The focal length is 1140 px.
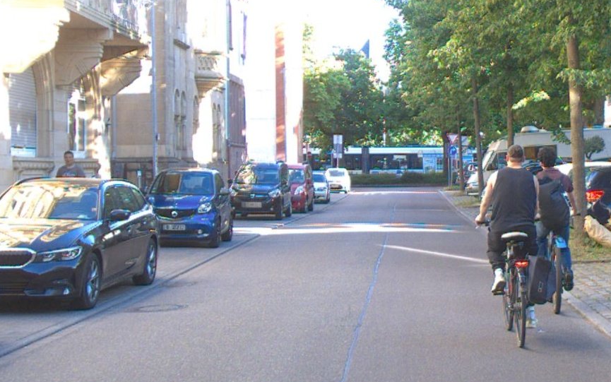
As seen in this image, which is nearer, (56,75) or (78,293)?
(78,293)

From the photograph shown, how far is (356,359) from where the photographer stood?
970 cm

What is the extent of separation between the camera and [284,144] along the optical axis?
7113 centimetres

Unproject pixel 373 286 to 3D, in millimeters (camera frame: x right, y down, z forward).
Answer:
(933, 1249, 15743)

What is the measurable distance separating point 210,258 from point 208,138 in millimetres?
21614

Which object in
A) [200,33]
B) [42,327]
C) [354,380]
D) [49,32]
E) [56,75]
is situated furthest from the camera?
[200,33]

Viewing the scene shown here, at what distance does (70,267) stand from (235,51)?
3763cm

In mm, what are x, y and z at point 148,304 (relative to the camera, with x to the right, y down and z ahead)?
(-1987, 1378, 14942)

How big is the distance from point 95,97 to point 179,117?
9.87m

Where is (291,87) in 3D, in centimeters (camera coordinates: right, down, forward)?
(-89, -639, 7440)

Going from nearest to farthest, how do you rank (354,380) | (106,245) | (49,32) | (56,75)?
(354,380)
(106,245)
(49,32)
(56,75)

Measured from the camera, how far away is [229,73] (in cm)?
4832

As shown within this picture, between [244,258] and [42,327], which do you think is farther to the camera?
[244,258]

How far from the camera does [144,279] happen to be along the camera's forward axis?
1638 cm

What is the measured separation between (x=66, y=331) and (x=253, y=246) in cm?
1287

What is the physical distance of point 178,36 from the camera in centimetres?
3759

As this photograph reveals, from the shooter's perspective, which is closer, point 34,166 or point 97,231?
point 97,231

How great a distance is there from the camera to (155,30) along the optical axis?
3289cm

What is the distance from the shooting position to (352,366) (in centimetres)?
922

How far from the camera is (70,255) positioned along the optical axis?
13533 mm

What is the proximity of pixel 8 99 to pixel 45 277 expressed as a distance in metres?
8.77

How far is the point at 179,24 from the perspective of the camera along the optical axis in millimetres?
37620

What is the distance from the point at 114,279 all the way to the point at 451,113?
1810 inches
